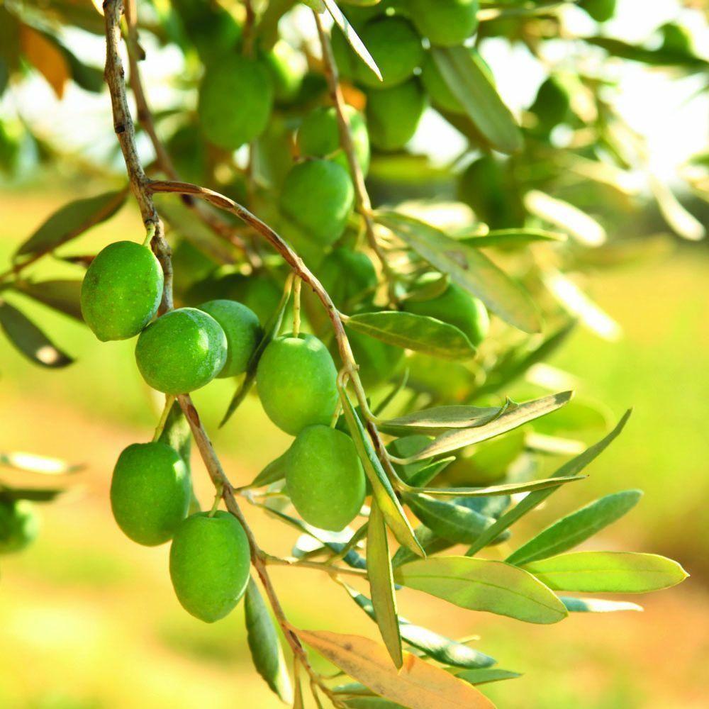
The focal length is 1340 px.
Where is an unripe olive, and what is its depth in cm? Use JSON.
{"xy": [210, 565], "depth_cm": 32.8}
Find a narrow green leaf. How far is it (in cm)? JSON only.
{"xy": [493, 425], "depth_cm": 32.0}
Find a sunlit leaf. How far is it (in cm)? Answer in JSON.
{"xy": [483, 588], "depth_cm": 33.0}
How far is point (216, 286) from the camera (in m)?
0.436
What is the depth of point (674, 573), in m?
0.326
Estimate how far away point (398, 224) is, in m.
0.409
